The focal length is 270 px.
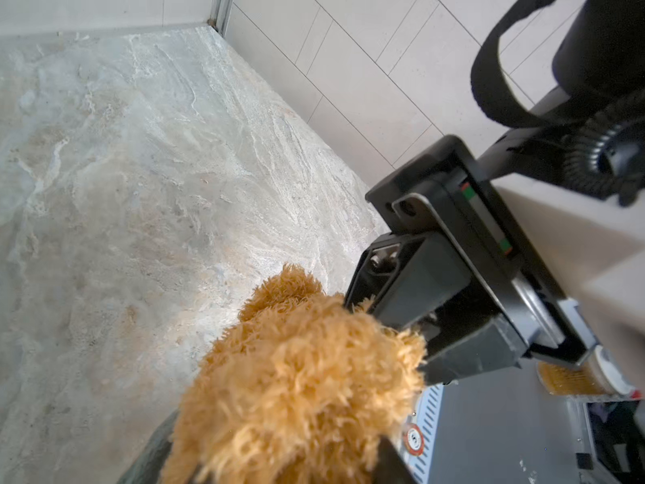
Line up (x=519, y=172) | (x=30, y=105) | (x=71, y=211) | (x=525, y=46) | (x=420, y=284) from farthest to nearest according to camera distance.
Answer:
(x=525, y=46) → (x=30, y=105) → (x=71, y=211) → (x=519, y=172) → (x=420, y=284)

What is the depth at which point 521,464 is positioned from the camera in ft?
1.705

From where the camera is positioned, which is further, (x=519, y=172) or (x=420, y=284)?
(x=519, y=172)

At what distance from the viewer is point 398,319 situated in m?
0.102

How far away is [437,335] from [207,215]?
1.246ft

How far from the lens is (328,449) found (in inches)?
2.60

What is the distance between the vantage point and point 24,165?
30.2 cm

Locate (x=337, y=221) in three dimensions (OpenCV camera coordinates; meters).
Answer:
(0.027, -0.037, 0.566)

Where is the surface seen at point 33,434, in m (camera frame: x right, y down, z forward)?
(-0.256, 0.158, 0.207)

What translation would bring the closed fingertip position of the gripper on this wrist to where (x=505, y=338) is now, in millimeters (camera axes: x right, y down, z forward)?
(75, -23, 12)

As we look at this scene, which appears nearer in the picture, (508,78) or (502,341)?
(502,341)

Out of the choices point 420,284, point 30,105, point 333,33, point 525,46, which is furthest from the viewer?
point 333,33

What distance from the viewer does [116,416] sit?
0.797 ft

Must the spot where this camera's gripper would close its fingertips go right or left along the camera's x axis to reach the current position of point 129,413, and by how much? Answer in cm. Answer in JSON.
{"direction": "left", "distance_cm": 18.8}

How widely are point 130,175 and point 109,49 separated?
0.258m

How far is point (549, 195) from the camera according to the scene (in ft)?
0.299

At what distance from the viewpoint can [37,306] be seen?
249mm

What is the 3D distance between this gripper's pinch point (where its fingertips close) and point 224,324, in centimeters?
28.5

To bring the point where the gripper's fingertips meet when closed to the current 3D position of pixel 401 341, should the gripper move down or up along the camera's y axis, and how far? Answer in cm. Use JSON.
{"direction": "up", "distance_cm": 2.2}

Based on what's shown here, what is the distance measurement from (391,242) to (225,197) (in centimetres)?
37.3

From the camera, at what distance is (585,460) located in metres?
0.618

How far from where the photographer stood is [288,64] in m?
0.693

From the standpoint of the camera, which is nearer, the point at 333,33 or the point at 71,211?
the point at 71,211

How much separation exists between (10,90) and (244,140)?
324 mm

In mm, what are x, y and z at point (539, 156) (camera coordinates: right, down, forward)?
(93, -34, 128)

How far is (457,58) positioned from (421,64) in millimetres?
63

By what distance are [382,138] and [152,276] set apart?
58.6 centimetres
